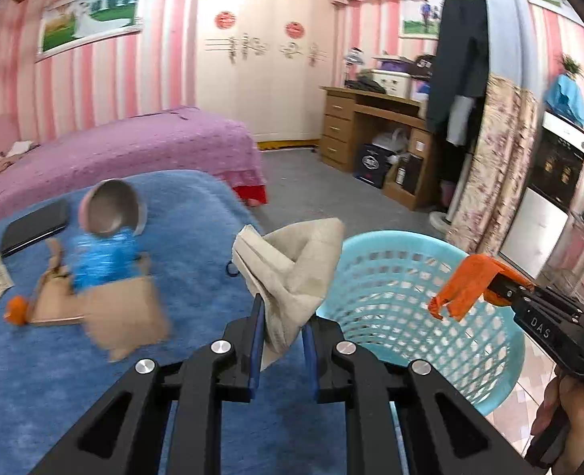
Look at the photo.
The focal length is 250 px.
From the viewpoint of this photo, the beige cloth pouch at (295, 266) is 11 centimeters away.
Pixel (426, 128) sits 119 centimeters from the camera.
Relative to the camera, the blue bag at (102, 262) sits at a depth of 14 centimeters.
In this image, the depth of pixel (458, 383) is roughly 24 centimeters.
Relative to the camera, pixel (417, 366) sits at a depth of 6 centimeters.
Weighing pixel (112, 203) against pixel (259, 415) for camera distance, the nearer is pixel (259, 415).
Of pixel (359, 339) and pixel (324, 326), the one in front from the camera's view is pixel (324, 326).
